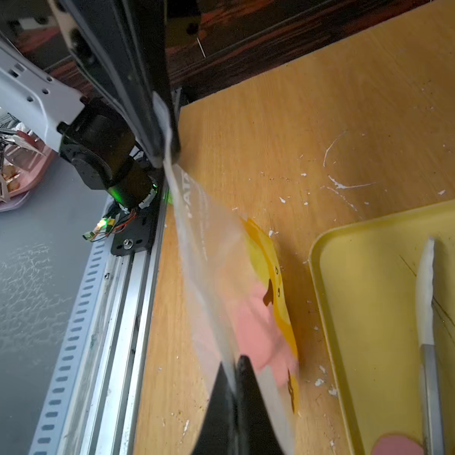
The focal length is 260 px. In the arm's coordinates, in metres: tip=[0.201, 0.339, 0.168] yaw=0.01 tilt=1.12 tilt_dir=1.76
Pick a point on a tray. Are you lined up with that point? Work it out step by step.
Tray: pixel (320, 252)
Spot straight below the gripper: (291, 400)
Error right in the picture: about 0.046 m
Error up in the picture: about 0.125 m
Picture right, in the arm's axes = (cos(yaw), sin(yaw)) = (cos(0.01), sin(0.01)) = (1.000, 0.010)
Picture up, in the arm's axes = (-sin(yaw), cos(yaw)) = (-0.010, 1.000)
Move = error right * picture right + error up * picture up = 0.046 * (1.000, 0.010) + 0.125 * (-0.010, 1.000) = (0.045, 0.125) m
New position = tip + move = (0.201, 0.339) + (0.045, 0.125) = (0.246, 0.464) m
Distance to move = sqrt(0.045^2 + 0.125^2) = 0.133 m
Lined up (within 0.02 m)? 0.133 >= 0.02, so no
